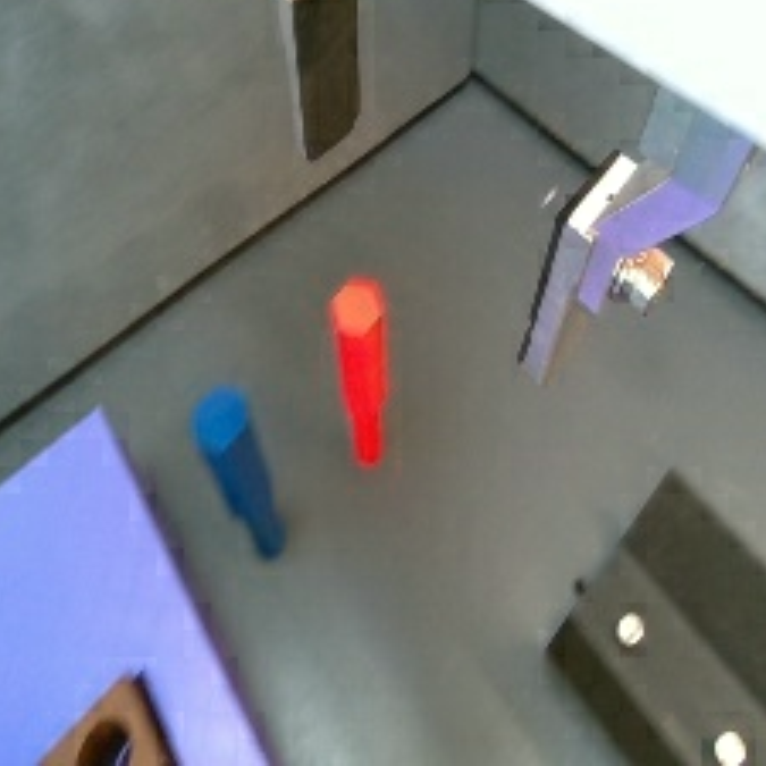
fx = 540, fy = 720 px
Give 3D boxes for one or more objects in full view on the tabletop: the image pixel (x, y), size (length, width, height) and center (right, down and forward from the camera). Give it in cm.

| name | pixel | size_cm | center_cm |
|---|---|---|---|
| blue peg | [222, 427] | [2.1, 1.9, 10.0] | [-6.1, 3.3, 24.9] |

